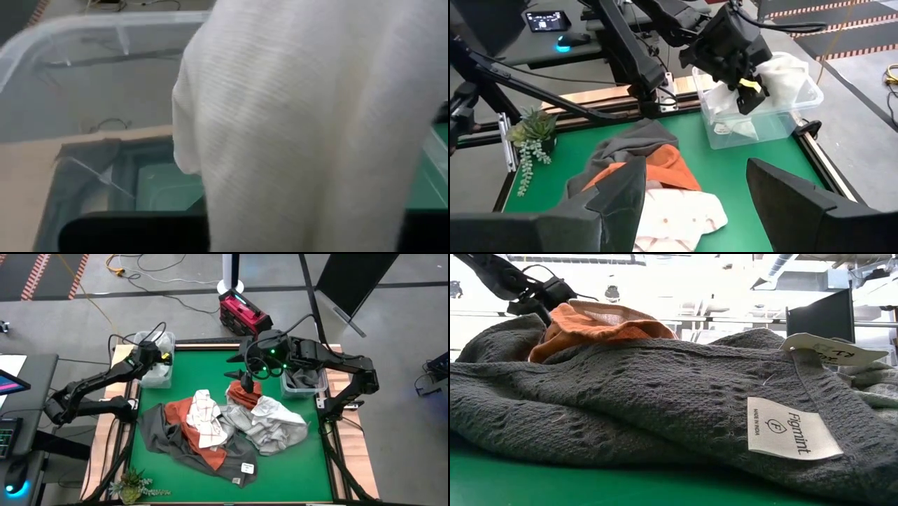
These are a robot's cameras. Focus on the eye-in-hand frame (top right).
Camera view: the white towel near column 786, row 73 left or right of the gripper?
Right
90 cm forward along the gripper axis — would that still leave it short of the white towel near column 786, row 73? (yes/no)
No
